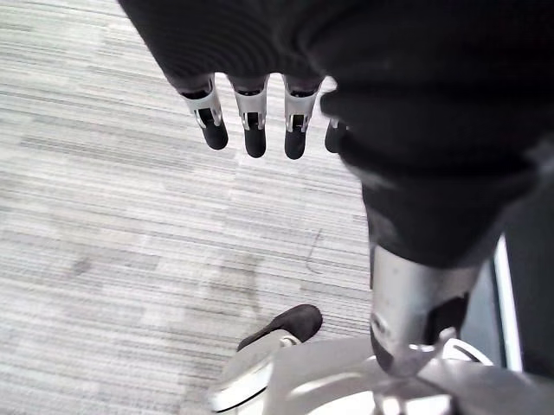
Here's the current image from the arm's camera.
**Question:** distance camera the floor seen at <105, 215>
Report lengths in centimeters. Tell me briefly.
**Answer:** It's about 58.5 cm away.

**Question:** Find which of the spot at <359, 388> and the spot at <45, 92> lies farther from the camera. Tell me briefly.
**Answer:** That would be the spot at <45, 92>.

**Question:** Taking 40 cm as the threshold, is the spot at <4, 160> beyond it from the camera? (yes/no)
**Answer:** Yes.

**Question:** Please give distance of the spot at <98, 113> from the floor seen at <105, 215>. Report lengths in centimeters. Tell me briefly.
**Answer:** I get 28.4 cm.

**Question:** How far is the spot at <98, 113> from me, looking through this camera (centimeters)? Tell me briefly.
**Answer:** Depth: 67.1 cm.

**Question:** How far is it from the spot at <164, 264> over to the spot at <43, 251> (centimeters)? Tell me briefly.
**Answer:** Roughly 25.1 cm in a straight line.

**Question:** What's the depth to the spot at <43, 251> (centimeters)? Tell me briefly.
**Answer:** About 54.8 cm.

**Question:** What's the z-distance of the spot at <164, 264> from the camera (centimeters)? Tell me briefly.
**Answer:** 56.1 cm.

